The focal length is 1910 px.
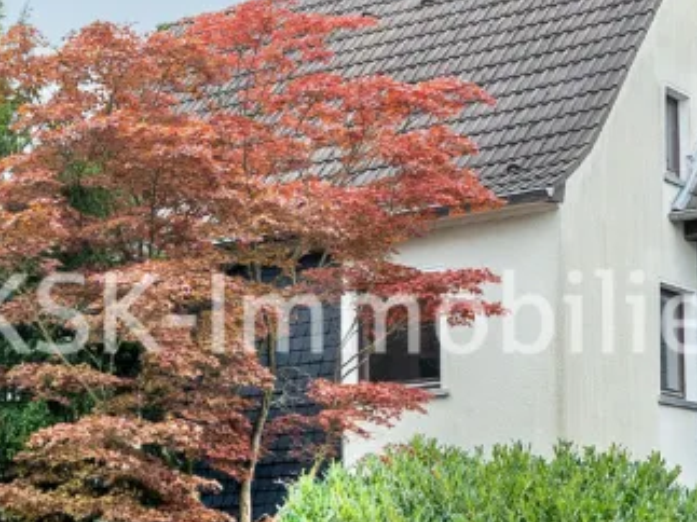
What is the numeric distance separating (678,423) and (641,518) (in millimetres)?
8214

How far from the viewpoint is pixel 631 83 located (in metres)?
22.2

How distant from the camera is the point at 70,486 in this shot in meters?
18.3

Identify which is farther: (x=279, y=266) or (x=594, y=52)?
(x=594, y=52)

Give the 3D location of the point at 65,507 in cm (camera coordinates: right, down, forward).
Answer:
(-269, 235, 1801)

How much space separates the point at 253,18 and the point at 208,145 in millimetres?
1488

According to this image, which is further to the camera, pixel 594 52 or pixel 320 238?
pixel 594 52

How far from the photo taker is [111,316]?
59.4ft

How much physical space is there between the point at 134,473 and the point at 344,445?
3.48 metres

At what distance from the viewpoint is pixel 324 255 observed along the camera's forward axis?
19172 mm

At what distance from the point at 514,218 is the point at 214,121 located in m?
4.18

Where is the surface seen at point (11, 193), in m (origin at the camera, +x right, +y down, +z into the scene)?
(-3.27, -0.66, 18.47)

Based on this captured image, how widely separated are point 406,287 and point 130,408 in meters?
2.94

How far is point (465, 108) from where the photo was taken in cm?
2271

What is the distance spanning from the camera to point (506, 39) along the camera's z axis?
23.6m

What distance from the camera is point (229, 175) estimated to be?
1786 cm

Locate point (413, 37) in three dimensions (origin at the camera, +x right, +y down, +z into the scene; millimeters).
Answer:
(833, -2882, 24813)

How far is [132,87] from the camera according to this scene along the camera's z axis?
59.4 feet

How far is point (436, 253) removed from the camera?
2123 cm

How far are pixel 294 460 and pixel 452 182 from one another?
14.0 feet

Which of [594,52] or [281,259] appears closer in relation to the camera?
[281,259]
